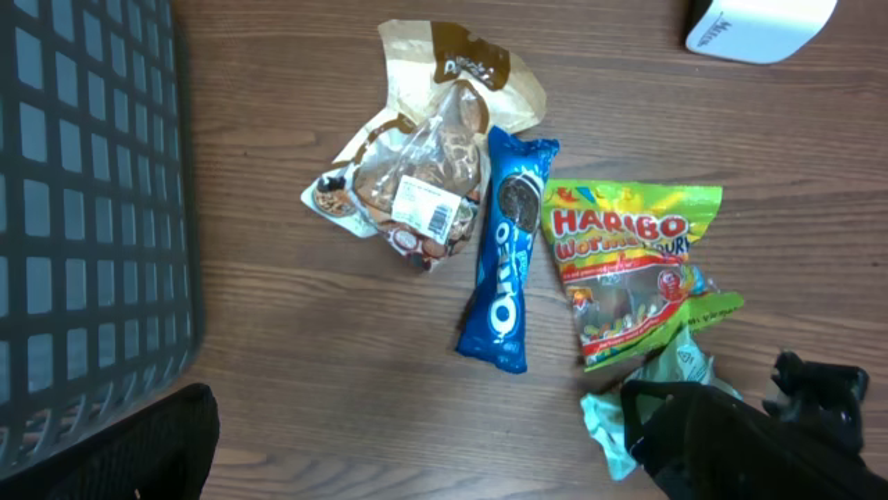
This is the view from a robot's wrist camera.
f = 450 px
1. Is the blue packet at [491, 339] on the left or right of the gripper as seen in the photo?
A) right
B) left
A) right
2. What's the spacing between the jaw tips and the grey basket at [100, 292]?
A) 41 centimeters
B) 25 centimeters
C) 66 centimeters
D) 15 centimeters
B) 25 centimeters
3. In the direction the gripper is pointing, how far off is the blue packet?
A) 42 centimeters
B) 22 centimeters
B) 22 centimeters
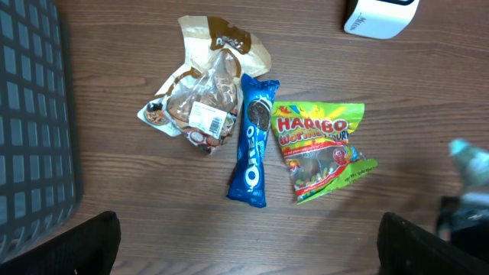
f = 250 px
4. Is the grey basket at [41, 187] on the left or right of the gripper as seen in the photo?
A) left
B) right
A) left
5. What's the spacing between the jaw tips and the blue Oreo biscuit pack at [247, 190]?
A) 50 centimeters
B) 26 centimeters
B) 26 centimeters
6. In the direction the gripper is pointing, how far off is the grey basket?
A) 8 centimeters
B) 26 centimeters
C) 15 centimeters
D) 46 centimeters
C) 15 centimeters
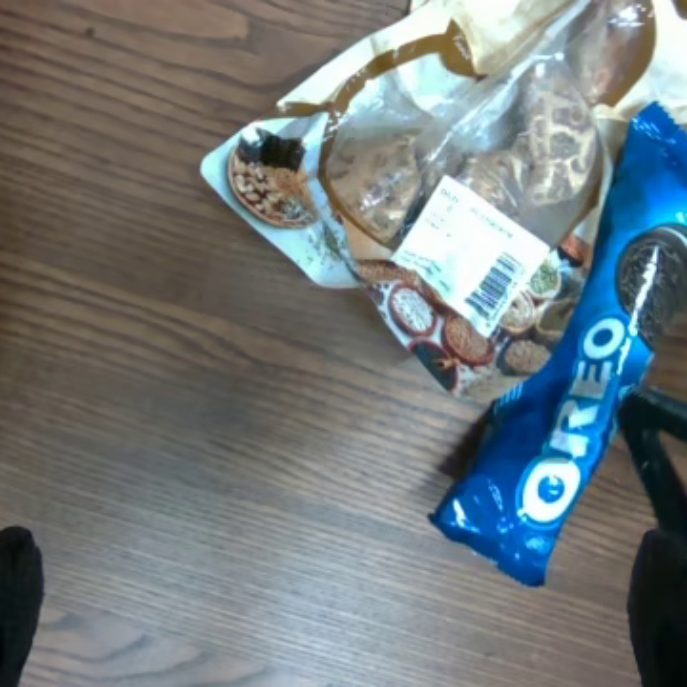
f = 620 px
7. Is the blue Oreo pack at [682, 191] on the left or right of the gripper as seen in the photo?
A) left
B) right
B) right
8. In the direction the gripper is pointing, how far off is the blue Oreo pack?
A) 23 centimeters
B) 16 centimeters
B) 16 centimeters
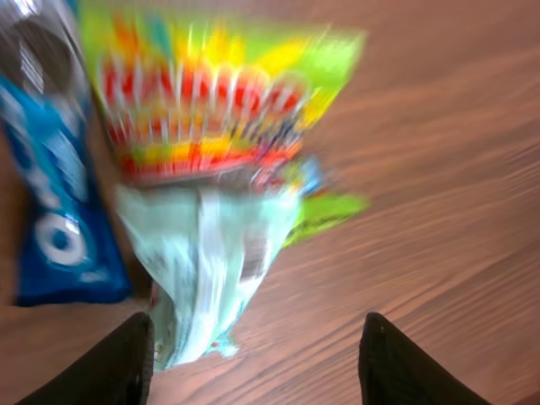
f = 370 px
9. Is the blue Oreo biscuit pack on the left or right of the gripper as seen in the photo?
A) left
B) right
A) left
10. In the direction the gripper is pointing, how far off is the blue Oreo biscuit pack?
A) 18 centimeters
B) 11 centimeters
B) 11 centimeters
